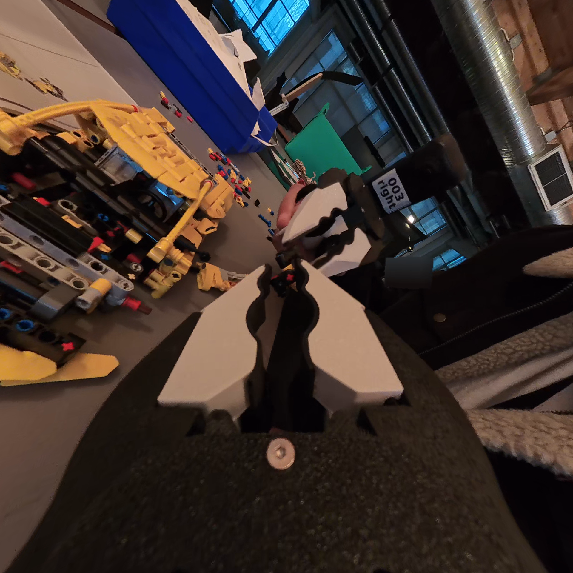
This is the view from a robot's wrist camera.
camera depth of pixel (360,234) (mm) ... 221
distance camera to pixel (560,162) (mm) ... 2780
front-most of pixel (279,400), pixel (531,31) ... pixel (279,400)
